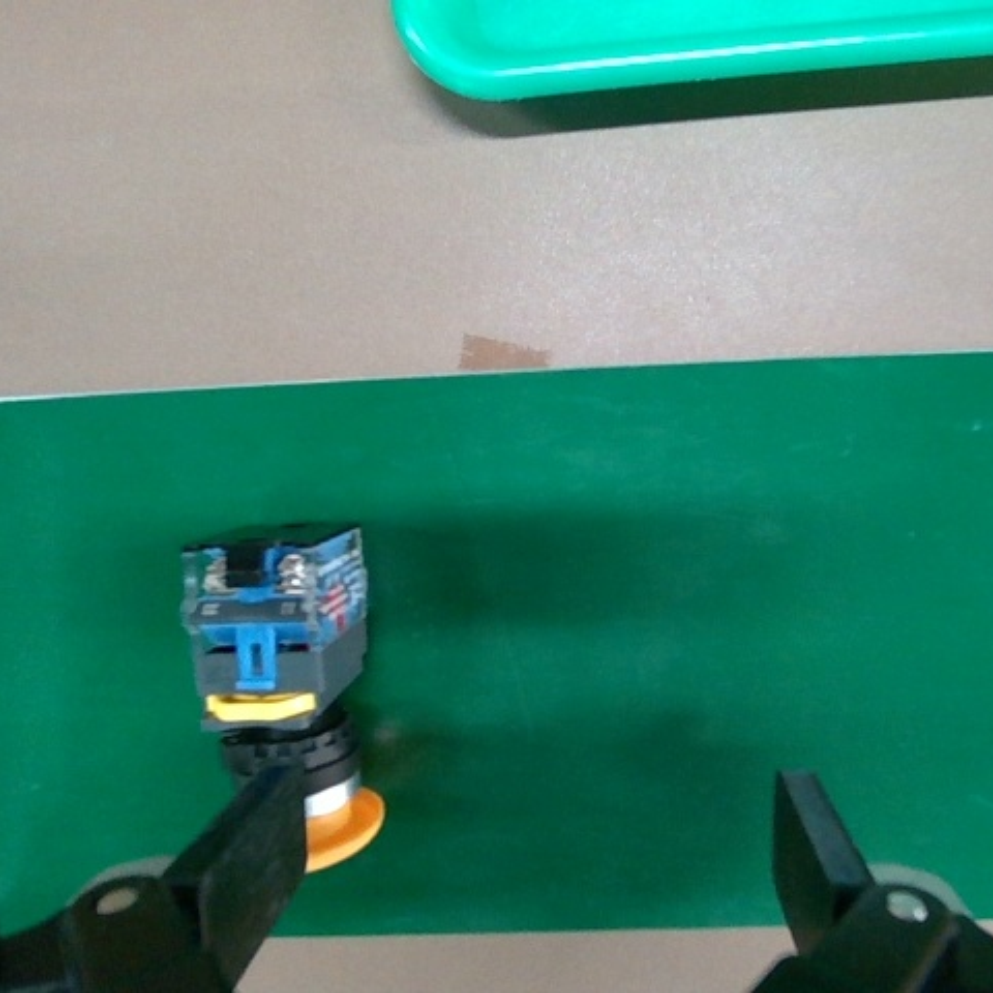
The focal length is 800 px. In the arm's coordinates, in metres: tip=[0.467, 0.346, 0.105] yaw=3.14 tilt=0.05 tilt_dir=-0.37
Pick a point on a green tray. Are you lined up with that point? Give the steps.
Green tray: at (491, 50)
Spot straight below the gripper: (562, 719)
Offset right in the image: about -0.022 m
Offset up in the image: about 0.186 m
Image right, in the arm's axes = (cos(yaw), sin(yaw)) = (cos(3.14), sin(3.14)) = (-1.000, 0.002)
Image up, in the arm's axes = (-sin(yaw), cos(yaw)) = (-0.002, -1.000)
Move = offset right * image right + offset up * image up = -0.022 * (-1.000, 0.002) + 0.186 * (-0.002, -1.000) = (0.022, -0.186) m
New position = tip + move = (0.467, 0.346) + (0.022, -0.186) = (0.489, 0.160) m
Distance to move = sqrt(0.022^2 + (-0.186)^2) = 0.187 m
Lined up (within 0.02 m)? 0.187 >= 0.02, so no
